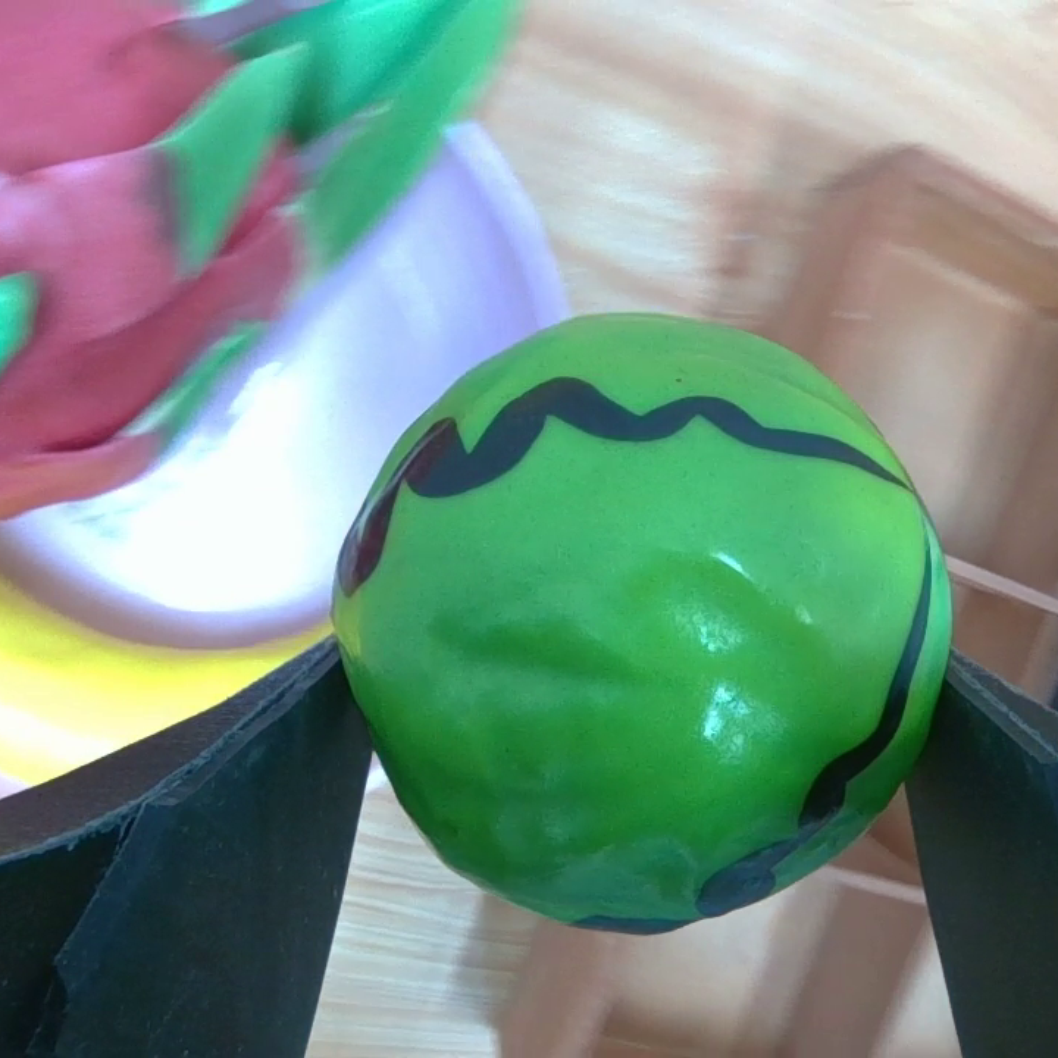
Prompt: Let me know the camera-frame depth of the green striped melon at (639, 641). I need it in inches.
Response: 3.8in

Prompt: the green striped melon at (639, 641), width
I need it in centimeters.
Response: 7.1cm

